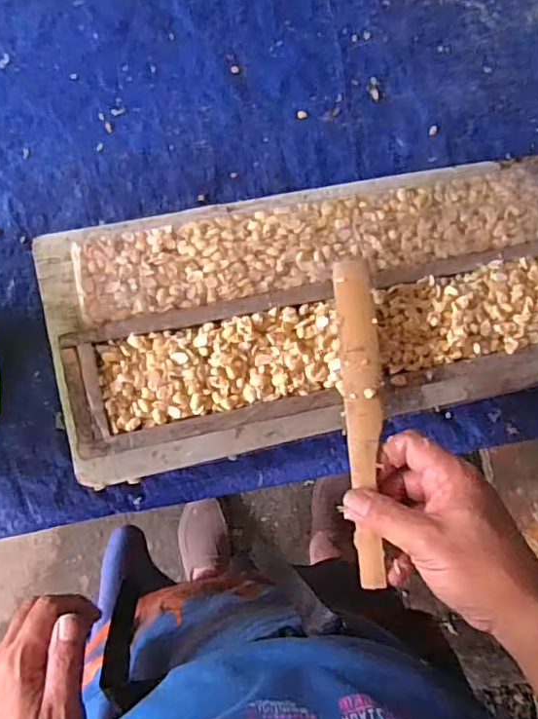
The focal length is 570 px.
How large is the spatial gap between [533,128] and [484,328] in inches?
8.75

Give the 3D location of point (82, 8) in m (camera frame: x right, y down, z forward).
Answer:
(-0.157, -0.293, 0.470)

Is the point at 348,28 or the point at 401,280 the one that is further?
the point at 348,28

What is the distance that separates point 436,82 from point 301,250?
235mm

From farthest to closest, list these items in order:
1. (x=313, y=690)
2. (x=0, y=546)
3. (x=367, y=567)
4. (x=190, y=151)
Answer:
(x=0, y=546), (x=190, y=151), (x=367, y=567), (x=313, y=690)

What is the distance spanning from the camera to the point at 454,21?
20.93 inches

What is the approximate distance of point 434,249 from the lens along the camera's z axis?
17.09 inches

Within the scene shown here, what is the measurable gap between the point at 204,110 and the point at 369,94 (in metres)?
0.15

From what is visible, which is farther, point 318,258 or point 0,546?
point 0,546

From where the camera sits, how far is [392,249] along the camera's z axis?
430 millimetres

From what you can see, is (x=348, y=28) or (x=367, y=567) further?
(x=348, y=28)

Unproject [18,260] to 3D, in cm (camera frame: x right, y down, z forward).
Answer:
(-19.8, -7.8, 44.0)

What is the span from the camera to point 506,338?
1.430 feet

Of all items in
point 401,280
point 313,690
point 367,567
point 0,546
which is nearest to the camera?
point 313,690

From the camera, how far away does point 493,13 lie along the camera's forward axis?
0.54 metres

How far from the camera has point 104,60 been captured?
470mm

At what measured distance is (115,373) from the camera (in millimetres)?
382

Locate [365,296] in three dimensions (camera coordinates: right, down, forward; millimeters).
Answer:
(66, -43, 394)

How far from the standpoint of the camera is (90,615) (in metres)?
0.41

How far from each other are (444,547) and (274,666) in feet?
0.41

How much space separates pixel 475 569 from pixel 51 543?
3.627ft

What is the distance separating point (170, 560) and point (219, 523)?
0.437 ft

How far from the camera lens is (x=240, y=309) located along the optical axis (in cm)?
40.4
